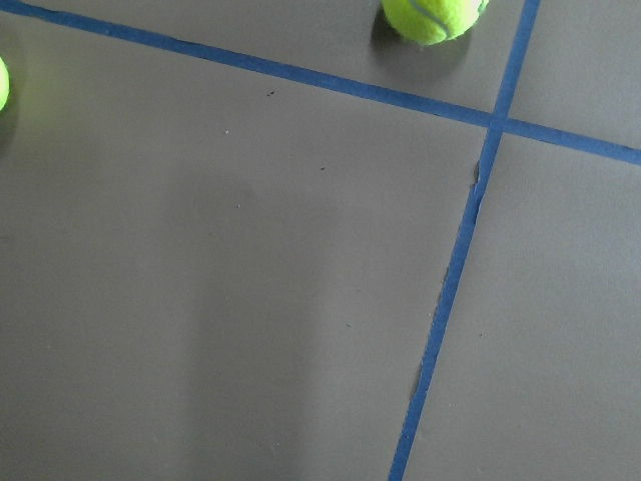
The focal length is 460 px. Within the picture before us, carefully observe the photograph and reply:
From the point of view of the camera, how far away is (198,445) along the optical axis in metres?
0.356

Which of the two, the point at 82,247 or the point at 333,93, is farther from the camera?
the point at 82,247

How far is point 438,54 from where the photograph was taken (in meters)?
0.322

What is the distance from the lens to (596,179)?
319 mm

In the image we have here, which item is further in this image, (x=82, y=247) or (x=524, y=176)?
(x=82, y=247)

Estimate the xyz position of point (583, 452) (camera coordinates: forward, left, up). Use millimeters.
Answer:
(334, -189, -155)

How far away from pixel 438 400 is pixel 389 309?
76 millimetres

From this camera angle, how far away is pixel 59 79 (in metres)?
0.344

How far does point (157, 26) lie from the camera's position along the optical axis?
33.6 cm

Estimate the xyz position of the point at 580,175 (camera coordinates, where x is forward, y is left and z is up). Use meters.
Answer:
(0.319, -0.179, 0.044)

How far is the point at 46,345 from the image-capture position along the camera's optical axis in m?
0.360

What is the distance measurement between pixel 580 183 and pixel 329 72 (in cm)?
19.1

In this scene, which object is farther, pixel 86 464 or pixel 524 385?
pixel 86 464

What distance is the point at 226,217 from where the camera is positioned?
342 millimetres

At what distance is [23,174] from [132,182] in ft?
0.284

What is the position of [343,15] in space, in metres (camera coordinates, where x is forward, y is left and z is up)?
(0.325, -0.015, 0.157)

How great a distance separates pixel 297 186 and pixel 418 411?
187 mm

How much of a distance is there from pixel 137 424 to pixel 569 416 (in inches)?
12.69

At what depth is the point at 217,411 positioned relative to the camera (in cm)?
35.2

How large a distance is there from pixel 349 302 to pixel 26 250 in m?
0.250

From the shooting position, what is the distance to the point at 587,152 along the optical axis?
1.044 feet
